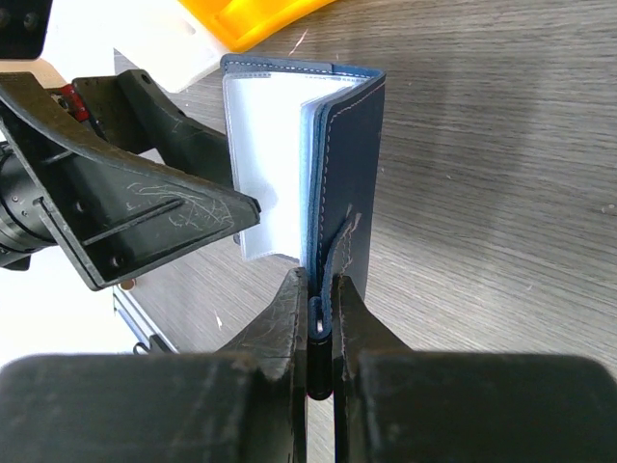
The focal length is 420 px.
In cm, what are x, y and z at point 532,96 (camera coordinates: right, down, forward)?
(9.6, -5.8, 17.2)

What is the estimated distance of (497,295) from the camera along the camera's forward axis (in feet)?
0.648

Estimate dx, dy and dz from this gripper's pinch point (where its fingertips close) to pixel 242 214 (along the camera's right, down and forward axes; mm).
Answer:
(-36, -25, 47)

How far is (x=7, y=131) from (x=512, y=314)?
23.5cm

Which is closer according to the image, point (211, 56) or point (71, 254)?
point (71, 254)

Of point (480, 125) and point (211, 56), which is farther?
point (211, 56)

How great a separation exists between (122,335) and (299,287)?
76.4 centimetres

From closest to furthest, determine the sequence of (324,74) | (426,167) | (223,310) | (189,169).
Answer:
(324,74), (426,167), (189,169), (223,310)

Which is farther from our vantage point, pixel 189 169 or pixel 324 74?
pixel 189 169

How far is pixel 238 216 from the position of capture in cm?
19.6

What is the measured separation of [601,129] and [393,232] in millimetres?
117

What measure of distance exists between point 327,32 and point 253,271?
0.685ft

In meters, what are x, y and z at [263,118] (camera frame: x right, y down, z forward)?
(-0.019, -0.048, 0.177)

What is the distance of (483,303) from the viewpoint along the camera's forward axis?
0.204 m

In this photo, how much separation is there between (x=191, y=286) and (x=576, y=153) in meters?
0.426

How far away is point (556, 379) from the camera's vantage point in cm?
3.2

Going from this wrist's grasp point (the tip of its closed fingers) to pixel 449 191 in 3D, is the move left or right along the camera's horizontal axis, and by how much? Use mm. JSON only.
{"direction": "right", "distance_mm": 67}

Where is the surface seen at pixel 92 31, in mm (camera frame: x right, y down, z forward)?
(-317, -293, 626)

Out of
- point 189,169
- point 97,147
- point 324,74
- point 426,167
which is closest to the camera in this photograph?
point 324,74

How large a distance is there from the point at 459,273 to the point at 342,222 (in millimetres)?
103

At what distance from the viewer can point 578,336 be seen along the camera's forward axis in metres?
0.171

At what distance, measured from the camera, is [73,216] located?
7.53 inches

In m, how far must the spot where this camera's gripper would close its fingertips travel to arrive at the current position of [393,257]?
0.107

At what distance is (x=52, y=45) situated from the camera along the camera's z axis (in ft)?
1.973

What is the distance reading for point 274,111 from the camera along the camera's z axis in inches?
6.82

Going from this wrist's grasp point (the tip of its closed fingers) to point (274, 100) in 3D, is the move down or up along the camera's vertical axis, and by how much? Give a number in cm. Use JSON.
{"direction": "up", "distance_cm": 7.1}

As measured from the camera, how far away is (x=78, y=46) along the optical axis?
0.620 m
